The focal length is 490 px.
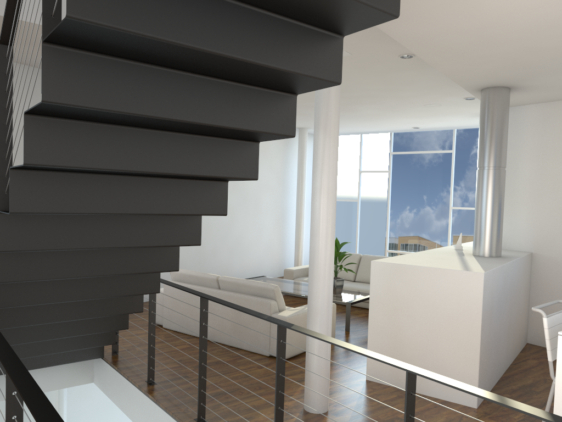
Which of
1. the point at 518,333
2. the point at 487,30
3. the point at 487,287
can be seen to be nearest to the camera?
the point at 487,30

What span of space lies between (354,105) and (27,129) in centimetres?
470

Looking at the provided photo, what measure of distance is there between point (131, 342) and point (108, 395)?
0.56 metres

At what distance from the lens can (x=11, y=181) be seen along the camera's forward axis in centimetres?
175

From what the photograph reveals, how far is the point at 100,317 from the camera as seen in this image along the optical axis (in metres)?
2.96

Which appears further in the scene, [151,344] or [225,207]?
[151,344]

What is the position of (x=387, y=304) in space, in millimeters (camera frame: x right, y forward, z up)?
(731, 3330, -549)

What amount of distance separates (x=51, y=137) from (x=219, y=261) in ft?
17.0

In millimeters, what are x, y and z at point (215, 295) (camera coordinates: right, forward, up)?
(-565, 4190, -616)

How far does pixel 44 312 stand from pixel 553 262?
408 centimetres

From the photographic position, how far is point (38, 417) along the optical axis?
1159mm

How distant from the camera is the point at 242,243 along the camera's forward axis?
7.10 m

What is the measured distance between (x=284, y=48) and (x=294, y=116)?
0.39m

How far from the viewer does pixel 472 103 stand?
5490mm

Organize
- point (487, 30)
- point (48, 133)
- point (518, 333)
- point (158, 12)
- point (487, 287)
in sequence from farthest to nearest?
point (518, 333) > point (487, 287) > point (487, 30) > point (48, 133) > point (158, 12)

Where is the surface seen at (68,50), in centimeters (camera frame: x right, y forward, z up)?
(-61, 139, 49)

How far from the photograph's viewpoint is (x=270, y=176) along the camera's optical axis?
756 centimetres

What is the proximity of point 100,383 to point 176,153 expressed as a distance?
8.67ft

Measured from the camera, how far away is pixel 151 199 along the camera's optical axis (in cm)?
209

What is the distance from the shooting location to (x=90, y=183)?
6.31 feet

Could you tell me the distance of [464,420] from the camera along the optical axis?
283cm

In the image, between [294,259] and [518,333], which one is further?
[294,259]

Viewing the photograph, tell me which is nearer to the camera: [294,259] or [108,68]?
[108,68]
